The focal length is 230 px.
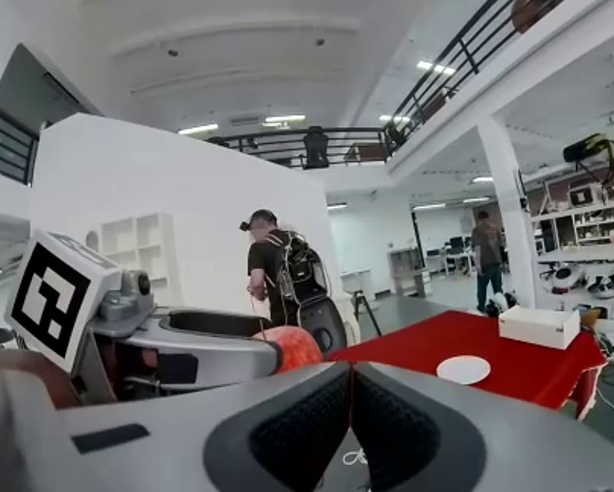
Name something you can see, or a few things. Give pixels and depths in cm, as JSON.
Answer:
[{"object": "apple", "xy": [297, 350], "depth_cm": 17.4}, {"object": "red cloth", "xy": [543, 366], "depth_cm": 35.5}, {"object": "white round plate", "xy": [462, 369], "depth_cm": 51.3}]

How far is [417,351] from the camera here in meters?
0.73

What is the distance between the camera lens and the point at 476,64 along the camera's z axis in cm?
188.2

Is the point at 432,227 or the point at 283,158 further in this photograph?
the point at 432,227

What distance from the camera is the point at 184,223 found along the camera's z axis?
238.9cm

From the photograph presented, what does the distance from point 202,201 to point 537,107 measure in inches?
168.04

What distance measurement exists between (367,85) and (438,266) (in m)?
5.18

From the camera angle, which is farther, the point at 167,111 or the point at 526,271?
the point at 167,111

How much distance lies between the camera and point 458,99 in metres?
2.10

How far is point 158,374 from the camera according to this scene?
13.9 centimetres

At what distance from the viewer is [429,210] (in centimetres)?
585.9

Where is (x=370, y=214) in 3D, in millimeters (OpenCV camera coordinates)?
(1490, -761, 5325)

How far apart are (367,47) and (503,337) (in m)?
5.77

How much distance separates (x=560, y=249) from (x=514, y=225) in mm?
695

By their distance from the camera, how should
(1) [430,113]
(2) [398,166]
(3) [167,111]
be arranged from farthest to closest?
1. (3) [167,111]
2. (2) [398,166]
3. (1) [430,113]

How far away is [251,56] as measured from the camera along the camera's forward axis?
4.48 meters

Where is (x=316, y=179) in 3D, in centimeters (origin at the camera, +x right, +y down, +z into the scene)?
(10.2, -77.4, 265.8)

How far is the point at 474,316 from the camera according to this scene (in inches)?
33.43
